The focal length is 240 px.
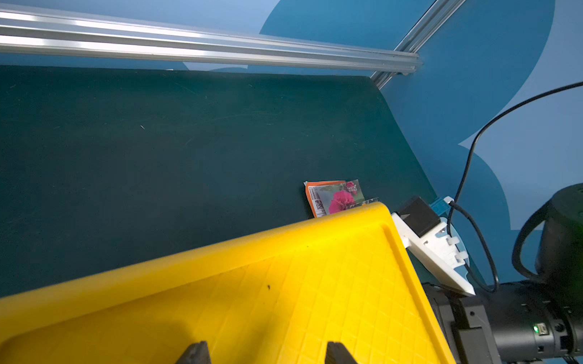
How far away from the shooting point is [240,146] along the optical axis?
1.281 feet

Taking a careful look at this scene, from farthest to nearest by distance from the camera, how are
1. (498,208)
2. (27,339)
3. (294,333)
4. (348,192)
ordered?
1. (498,208)
2. (348,192)
3. (294,333)
4. (27,339)

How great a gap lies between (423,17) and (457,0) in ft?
0.202

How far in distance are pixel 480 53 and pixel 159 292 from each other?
0.719m

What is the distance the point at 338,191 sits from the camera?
1.498 feet

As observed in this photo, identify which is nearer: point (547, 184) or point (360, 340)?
point (360, 340)

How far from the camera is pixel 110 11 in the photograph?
0.319 metres

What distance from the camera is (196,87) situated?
1.313 ft

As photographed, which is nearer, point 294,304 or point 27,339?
point 27,339

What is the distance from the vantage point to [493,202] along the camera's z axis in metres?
0.596

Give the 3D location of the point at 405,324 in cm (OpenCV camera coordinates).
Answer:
(6.9, 8.3, 15.0)

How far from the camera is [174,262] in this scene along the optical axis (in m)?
0.099

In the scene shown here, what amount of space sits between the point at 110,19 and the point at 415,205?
0.415 meters

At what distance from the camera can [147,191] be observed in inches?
11.65

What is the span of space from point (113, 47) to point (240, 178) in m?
0.228

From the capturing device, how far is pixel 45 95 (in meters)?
0.285

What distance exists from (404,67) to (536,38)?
22.0 centimetres

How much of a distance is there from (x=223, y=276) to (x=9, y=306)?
0.243 ft

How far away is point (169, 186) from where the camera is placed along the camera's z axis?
0.312m

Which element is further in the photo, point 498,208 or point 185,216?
point 498,208

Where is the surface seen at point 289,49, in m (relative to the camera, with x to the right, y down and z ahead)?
(-0.007, -0.224, 0.463)

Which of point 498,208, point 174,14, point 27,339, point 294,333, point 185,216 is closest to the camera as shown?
point 27,339

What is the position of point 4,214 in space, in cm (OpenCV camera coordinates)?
(-30.0, 3.1, 22.2)
